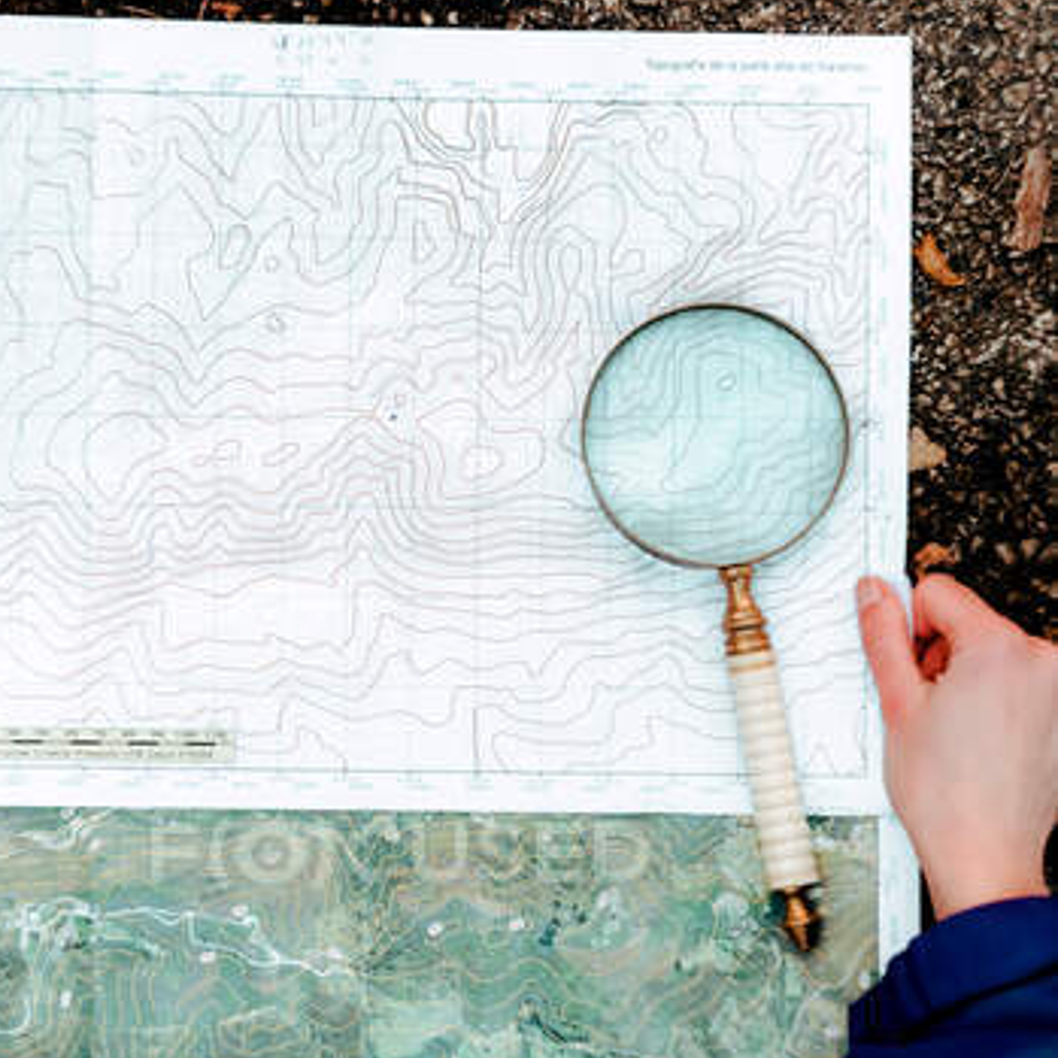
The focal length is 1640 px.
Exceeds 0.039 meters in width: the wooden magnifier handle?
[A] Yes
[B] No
B
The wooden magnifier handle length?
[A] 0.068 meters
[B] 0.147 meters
B
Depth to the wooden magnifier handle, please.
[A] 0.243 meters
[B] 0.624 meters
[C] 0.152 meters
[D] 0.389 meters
B
